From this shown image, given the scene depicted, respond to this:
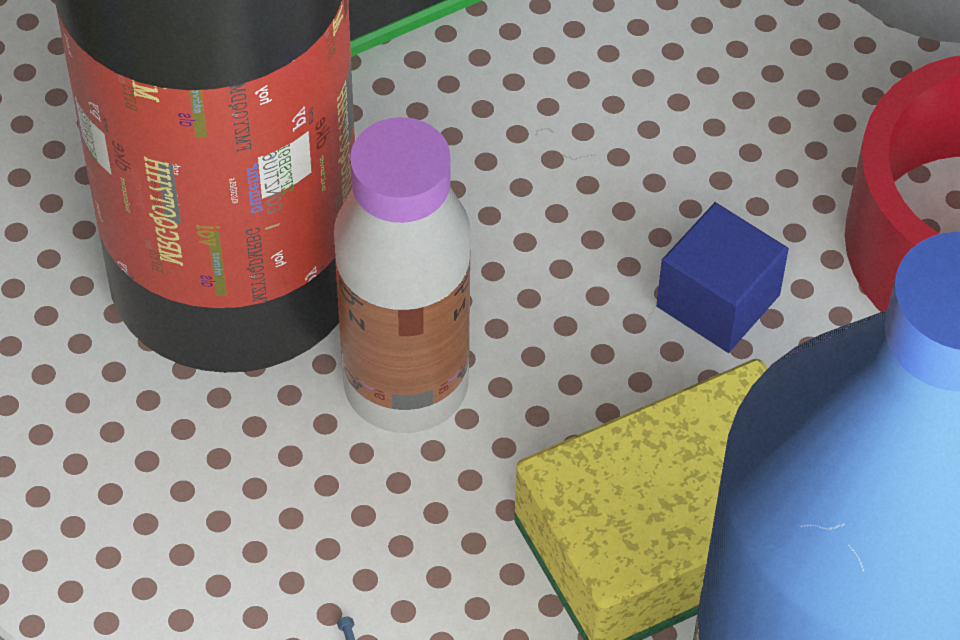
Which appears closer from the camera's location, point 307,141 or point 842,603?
point 842,603

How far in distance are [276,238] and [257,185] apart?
0.103ft

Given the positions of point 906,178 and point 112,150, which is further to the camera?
point 906,178

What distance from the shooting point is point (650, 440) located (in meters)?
0.86

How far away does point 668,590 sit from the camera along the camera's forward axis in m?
0.84

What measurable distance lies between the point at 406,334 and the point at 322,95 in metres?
0.08

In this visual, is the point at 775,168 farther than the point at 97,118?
Yes

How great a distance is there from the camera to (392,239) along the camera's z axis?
819 mm

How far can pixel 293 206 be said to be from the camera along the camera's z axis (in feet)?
2.79

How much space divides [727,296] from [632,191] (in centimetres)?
7.7

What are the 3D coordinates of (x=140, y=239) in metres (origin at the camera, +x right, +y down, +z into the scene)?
(-0.108, -0.026, 0.861)

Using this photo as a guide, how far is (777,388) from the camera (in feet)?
2.04

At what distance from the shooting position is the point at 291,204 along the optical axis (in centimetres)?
84.8

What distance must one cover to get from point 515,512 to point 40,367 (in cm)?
17.1

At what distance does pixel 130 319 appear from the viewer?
0.92 metres

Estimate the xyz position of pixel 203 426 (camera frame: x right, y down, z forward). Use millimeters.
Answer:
(-93, 36, 904)

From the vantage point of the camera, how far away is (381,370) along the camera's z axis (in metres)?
0.87
